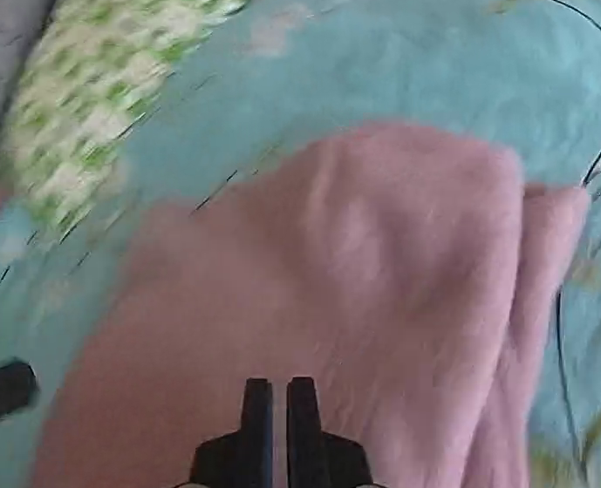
Check whether the distance from the camera to the garment seen at (367, 247) exceeds 440 millimeters. Answer: no
Check whether the distance from the camera to point (152, 36) exceeds 200 millimeters. Answer: yes
Check whether the distance from the camera to point (469, 110) exceeds 100 millimeters. Answer: yes
